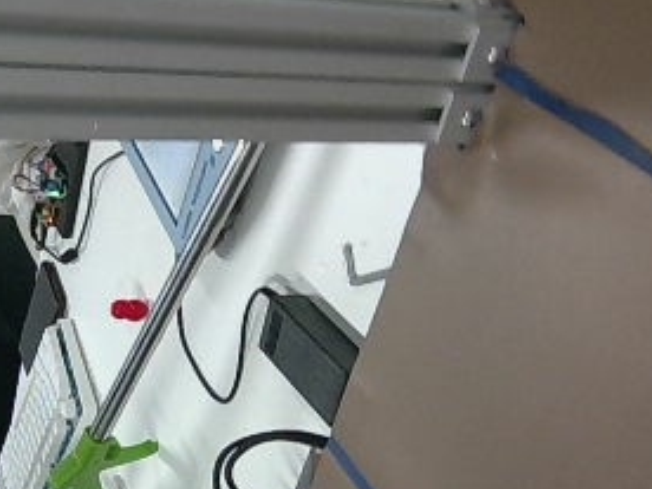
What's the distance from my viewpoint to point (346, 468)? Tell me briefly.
25.3 inches from the camera.

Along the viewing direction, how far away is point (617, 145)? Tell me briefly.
The camera is 18.8 inches from point (617, 145).

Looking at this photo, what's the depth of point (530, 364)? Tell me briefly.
Point (530, 364) sits about 20.5 inches away.

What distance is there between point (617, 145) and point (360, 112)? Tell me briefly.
That's roughly 4.2 inches.

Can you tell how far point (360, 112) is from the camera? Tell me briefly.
Somewhere near 19.6 inches.

